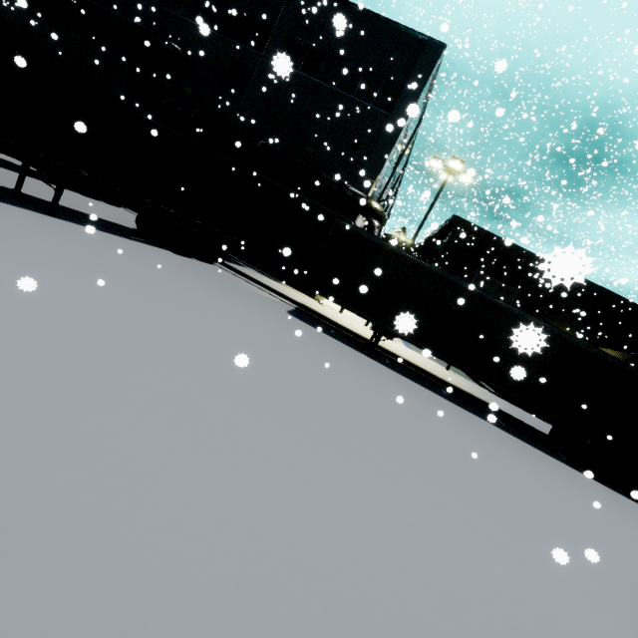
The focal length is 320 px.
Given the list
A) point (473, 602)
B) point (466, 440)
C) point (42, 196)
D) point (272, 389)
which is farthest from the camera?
point (42, 196)

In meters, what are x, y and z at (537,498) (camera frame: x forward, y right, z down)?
(6.62, 4.54, 3.73)

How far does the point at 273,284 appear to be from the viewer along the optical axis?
16.0 metres

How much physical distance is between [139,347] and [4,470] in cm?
245

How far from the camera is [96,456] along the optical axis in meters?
2.55

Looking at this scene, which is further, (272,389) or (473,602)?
(272,389)

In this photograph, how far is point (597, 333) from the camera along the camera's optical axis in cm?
2584

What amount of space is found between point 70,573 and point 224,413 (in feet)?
7.28

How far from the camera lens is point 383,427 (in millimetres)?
6105

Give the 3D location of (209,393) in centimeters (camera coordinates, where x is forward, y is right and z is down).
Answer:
(423, -145, 99)

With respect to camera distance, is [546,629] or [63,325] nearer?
[546,629]

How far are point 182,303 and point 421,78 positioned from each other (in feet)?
58.6

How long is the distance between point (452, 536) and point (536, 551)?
176cm

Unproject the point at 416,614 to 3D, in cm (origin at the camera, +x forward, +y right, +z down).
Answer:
(263, 80, 244)

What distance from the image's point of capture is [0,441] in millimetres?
2289

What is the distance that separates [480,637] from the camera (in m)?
2.74

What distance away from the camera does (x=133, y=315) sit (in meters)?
5.31

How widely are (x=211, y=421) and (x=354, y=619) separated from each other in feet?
7.43

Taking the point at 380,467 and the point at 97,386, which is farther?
the point at 380,467

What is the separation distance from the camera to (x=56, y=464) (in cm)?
233

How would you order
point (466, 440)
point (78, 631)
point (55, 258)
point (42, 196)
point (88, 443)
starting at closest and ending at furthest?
point (78, 631), point (88, 443), point (55, 258), point (466, 440), point (42, 196)

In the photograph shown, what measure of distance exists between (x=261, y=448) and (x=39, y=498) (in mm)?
2009

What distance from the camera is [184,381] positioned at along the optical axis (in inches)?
165
